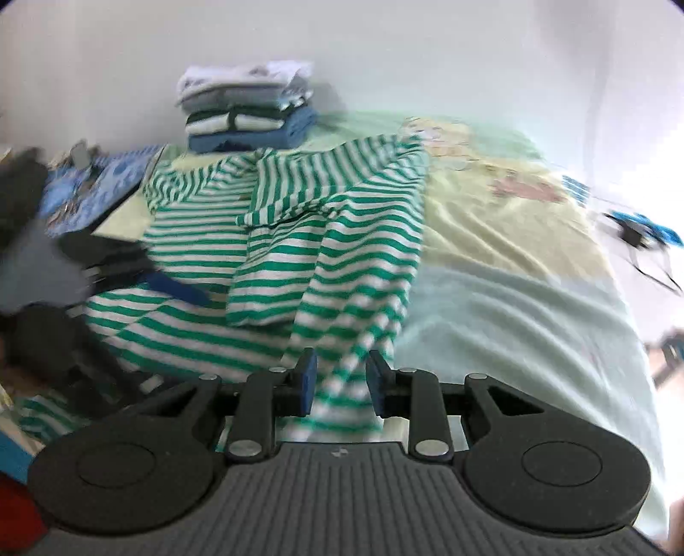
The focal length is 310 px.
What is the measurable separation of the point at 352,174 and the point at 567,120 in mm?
601

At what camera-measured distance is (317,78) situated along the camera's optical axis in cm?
62.9

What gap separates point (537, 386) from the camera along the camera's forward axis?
7.46 inches

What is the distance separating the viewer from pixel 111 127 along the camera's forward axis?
0.767 metres

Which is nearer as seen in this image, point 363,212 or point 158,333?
point 158,333

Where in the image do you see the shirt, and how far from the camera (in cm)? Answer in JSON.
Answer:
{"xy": [299, 222], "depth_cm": 32.3}

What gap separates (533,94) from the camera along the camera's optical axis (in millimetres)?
534

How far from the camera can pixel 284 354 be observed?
0.222 m

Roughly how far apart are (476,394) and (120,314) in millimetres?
314

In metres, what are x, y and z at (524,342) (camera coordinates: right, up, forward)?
(0.142, -0.049, 0.218)

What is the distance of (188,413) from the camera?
0.066 metres

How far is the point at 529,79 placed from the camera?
1.678 feet

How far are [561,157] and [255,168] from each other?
70.7 cm

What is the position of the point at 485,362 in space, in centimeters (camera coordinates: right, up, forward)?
(10.4, -6.0, 21.2)

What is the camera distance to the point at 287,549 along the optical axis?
0.109ft

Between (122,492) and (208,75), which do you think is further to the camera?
(208,75)

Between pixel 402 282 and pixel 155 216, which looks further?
pixel 155 216

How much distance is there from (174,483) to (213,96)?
60.7 centimetres
